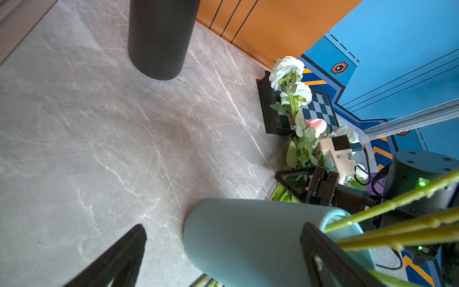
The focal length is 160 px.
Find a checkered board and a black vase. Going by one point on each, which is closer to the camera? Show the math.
Checkered board: at (319, 110), depth ≈ 52.2 cm
Black vase: at (161, 20), depth ≈ 21.9 cm
Depths: 21.9 < 52.2
Closer: black vase
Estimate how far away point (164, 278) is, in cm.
22.7
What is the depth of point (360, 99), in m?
0.631
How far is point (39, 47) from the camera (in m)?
0.237
